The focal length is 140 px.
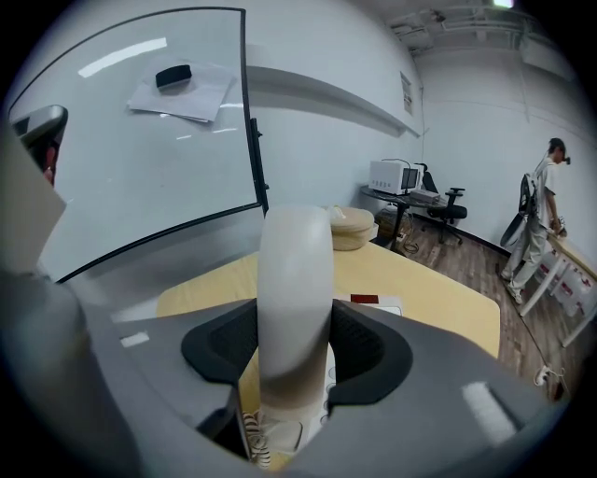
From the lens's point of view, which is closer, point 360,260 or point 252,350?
point 252,350

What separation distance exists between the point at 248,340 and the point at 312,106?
3.931ft

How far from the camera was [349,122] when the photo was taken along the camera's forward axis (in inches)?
38.97

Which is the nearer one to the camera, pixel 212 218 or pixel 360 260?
pixel 360 260

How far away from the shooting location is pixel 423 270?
281mm

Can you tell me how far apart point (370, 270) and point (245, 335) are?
319 millimetres

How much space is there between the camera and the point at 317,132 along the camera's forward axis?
0.883m

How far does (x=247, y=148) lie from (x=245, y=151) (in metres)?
0.012

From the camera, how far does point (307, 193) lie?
1.032 meters

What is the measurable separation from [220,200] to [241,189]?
0.275 ft

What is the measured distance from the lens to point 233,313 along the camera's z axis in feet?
0.215

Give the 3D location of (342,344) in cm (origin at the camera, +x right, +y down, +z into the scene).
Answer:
(2.6, 6.5, 7.0)

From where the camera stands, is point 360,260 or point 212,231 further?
point 212,231

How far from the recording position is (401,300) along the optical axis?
0.229 m

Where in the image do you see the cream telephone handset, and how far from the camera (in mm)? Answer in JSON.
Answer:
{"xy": [293, 300], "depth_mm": 76}

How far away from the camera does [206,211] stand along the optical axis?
0.449m

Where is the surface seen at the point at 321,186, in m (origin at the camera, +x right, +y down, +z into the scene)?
(0.180, -0.392, 1.078)

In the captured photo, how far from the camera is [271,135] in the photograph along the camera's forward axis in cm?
73.8
